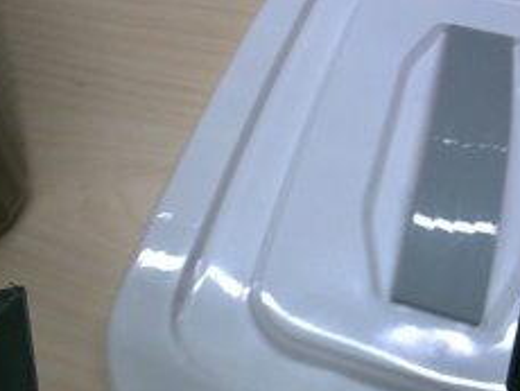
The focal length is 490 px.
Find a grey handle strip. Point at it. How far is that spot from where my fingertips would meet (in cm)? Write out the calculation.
Where the fingertips would meet: pixel (266, 297), depth: about 11.2 cm
Grey handle strip: pixel (446, 256), depth: about 15.2 cm
Forward = object depth - fingertip depth = 15.2 - 11.2 = 4.0 cm
Right of the fingertips: about 5.9 cm
Down from the fingertips: about -1.0 cm
Total distance = sqrt(forward^2 + right^2 + down^2) = sqrt(4.0^2 + 5.9^2 + (-1.0)^2) = 7.2 cm
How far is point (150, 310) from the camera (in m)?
0.133
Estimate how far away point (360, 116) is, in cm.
17.4
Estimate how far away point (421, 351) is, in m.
0.138
